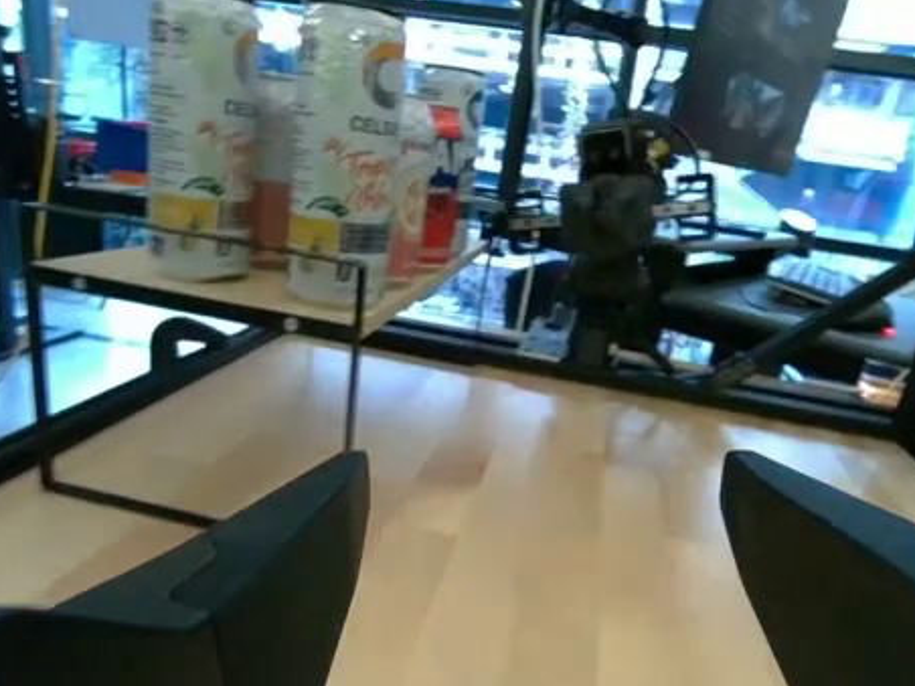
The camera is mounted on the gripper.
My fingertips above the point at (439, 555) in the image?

Yes.

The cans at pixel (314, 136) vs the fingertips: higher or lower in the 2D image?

The cans at pixel (314, 136) is higher in the 2D image.

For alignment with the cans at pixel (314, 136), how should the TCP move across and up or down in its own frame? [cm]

Move the gripper 9.7 centimetres to the left and 5.0 centimetres up.

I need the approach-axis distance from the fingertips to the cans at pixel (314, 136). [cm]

25.9 centimetres or so.

